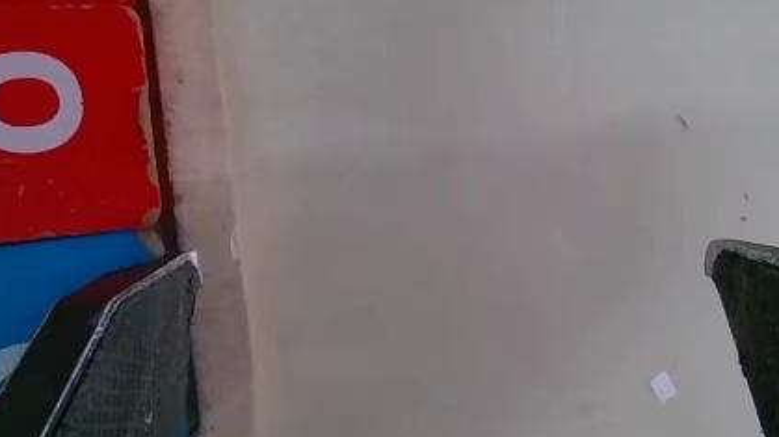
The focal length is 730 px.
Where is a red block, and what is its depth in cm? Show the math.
Position in the image: (23, 97)
Opposite edges: (13, 8), (38, 239)
Size in the image = sqrt((38 - 13)^2 + (239 - 8)^2) = 232 px
Real size ≈ 3.1 cm
Depth = focal length * real size / size in the image = 730 * 3.1 / 232 = 9.8 cm
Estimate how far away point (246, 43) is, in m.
0.11
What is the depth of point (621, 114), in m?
0.13
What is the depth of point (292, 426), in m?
0.11
